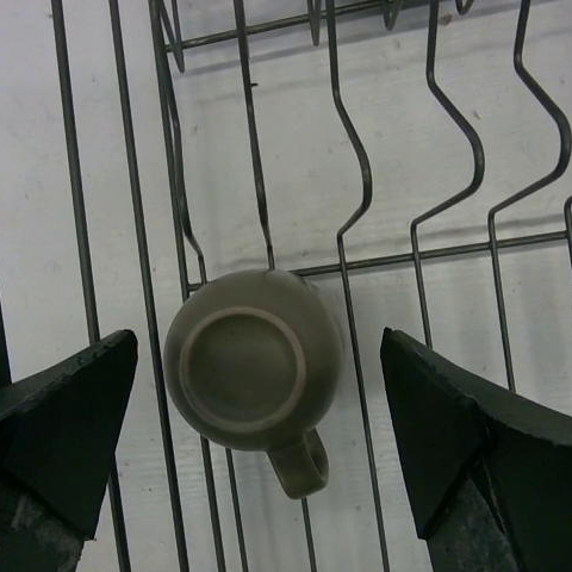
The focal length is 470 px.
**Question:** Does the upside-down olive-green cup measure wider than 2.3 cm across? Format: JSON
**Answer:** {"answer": true}

